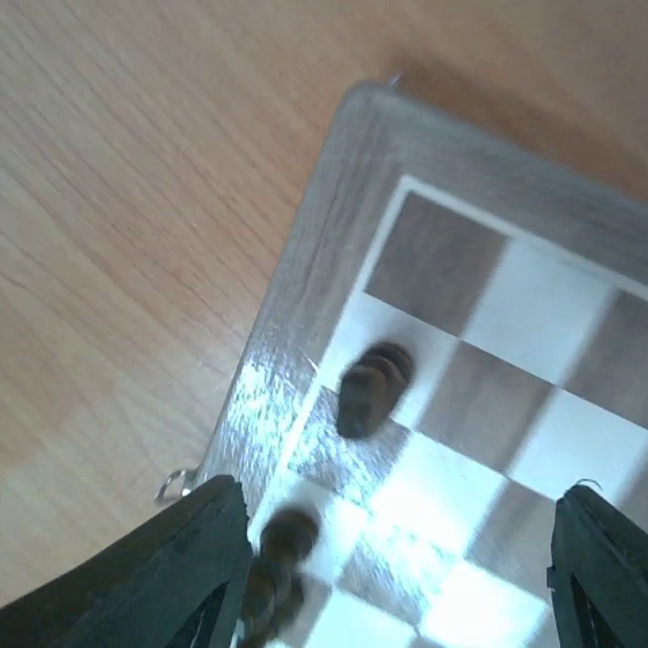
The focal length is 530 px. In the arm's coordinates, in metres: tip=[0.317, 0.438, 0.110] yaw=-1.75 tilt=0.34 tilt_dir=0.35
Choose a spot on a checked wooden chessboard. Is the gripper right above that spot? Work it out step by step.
Checked wooden chessboard: at (591, 340)
Where the gripper would land: (440, 411)
Error right in the picture: about 0.040 m
Error up in the picture: about 0.022 m
Picture right, in the arm's axes = (cos(yaw), sin(yaw)) = (cos(-1.75), sin(-1.75)) = (-0.178, -0.984)
Picture up, in the arm's axes = (-sin(yaw), cos(yaw)) = (0.984, -0.178)
Move = error right * picture right + error up * picture up = 0.040 * (-0.178, -0.984) + 0.022 * (0.984, -0.178) = (0.015, -0.043) m
Target = tip + move = (0.317, 0.438) + (0.015, -0.043) = (0.332, 0.395) m
Length of the move = sqrt(0.015^2 + (-0.043)^2) = 0.046 m
Lined up (within 0.02 m)? 0.046 >= 0.02, so no
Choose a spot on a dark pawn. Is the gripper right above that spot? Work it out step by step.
Dark pawn: at (375, 381)
Where the gripper would land: (440, 411)
Error right in the picture: about -0.011 m
Error up in the picture: about 0.016 m
Picture right, in the arm's axes = (cos(yaw), sin(yaw)) = (cos(-1.75), sin(-1.75)) = (-0.178, -0.984)
Picture up, in the arm's axes = (-sin(yaw), cos(yaw)) = (0.984, -0.178)
Move = error right * picture right + error up * picture up = -0.011 * (-0.178, -0.984) + 0.016 * (0.984, -0.178) = (0.018, 0.008) m
Target = tip + move = (0.317, 0.438) + (0.018, 0.008) = (0.335, 0.446) m
Length of the move = sqrt(0.018^2 + 0.008^2) = 0.01970 m
Lined up (within 0.02 m)? 0.01970 < 0.02, so yes
